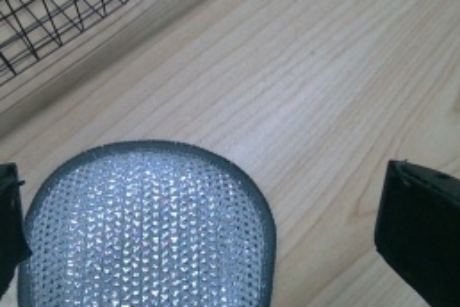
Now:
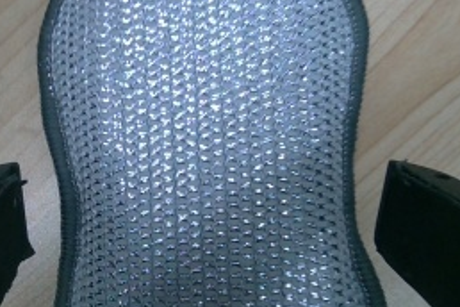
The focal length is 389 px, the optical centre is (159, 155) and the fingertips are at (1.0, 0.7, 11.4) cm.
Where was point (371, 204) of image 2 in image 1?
out of view
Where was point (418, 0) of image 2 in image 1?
[314, 206]
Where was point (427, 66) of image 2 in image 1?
[325, 258]
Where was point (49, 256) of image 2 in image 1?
out of view
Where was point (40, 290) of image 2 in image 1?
out of view
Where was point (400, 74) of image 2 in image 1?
[305, 263]
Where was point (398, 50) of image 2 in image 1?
[302, 244]
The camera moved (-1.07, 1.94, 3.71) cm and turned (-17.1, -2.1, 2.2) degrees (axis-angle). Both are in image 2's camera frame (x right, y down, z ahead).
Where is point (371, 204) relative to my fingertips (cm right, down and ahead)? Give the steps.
In image 1: out of view, so can't triangulate
Depth by eye ≈ 12.0 cm
Right of the camera = (x - centre x) · depth / focal length = (371 - 159) · 12.0 / 389 = 6.5 cm
Down from the camera = (y - centre y) · depth / focal length = (204 - 155) · 12.0 / 389 = 1.5 cm
From the fingertips = (right, down, depth) - fingertips = (6.5, 1.5, 12.0) - (1.0, 0.7, 11.4) = (5.5, 0.8, 0.6) cm
Would the fingertips close on that exact spot? no
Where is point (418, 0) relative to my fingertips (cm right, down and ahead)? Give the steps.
In image 1: (314, 206)
Lens distortion: small
With the camera's turn undone = (314, 206) rotated by (17.1, 2.1, -2.2) degrees = (332, 82)
Parallax in x = 332 - 418 = -86 px
Pixels from centre = 332 - 159 = 173 px
Depth = (focal length · move right - pixels from centre · move ahead) / parallax = (389 · (-1.07) - 173 · 3.71) / (-86) = (-416.23 - 641.83) / (-86) = -1058.06 / (-86) = 12.3 cm
Right of the camera = (x - centre x) · depth / focal length = (418 - 159) · 12.3 / 389 = 8.2 cm
Down from the camera = (y - centre y) · depth / focal length = (0 - 155) · 12.3 / 389 = -4.9 cm
From the fingertips = (right, down, depth) - fingertips = (8.2, -4.9, 12.3) - (1.0, 0.7, 11.4) = (7.2, -5.6, 0.9) cm
Would the fingertips close on that exact spot? no
